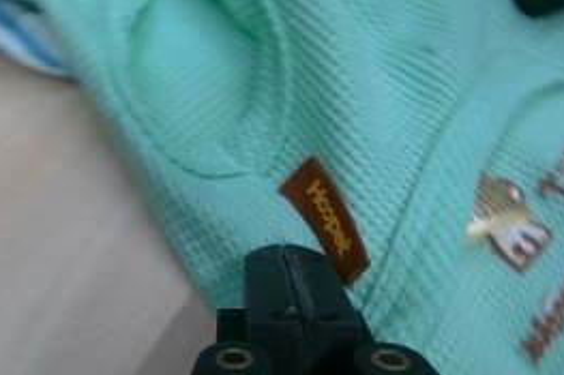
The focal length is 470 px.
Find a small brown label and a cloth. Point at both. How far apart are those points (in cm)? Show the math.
Small brown label: at (309, 189), depth ≈ 10.3 cm
Cloth: at (440, 93), depth ≈ 11.7 cm
Difference in the image plane ≈ 4.4 cm
Depth difference = 11.7 - 10.3 = 1.4 cm
Distance = sqrt(difference in the image plane^2 + depth difference^2) = sqrt(4.4^2 + 1.4^2) = 4.6 cm
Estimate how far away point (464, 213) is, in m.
0.10
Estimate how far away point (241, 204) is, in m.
0.10
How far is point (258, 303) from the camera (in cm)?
8.1
